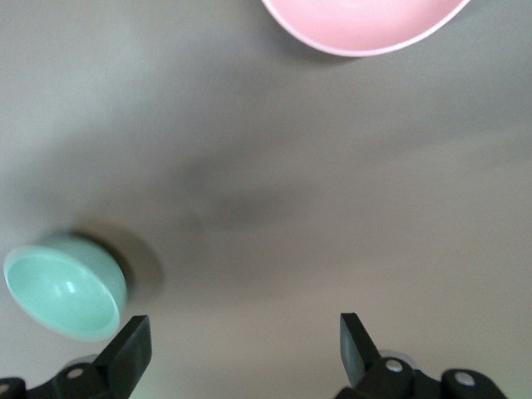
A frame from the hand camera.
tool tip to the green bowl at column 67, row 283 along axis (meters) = 0.224
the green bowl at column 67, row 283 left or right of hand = left
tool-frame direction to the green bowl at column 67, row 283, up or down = down
